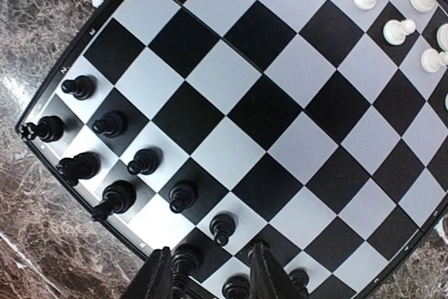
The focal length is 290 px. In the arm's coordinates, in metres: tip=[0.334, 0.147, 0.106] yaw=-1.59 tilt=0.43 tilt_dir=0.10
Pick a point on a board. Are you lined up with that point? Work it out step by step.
Board: pixel (235, 104)
Going straight down, the gripper lands at: (218, 198)
Gap right in the image ≈ 0.010 m
Gap up in the image ≈ 0.055 m
Image right, in the arm's axes = (cos(yaw), sin(yaw)) = (cos(-1.59), sin(-1.59)) = (-0.019, -1.000)
Image up, in the arm's axes = (-sin(yaw), cos(yaw)) = (1.000, -0.019)
Move = gap right × image right + gap up × image up = 0.010 × (-0.019, -1.000) + 0.055 × (1.000, -0.019) = (0.055, -0.011) m
Goal = tip + move = (0.334, 0.147) + (0.055, -0.011) = (0.389, 0.136) m
Length of the move = √(0.055² + (-0.011)²) = 0.056 m
Lined up (within 0.02 m)? 0.056 ≥ 0.02, so no
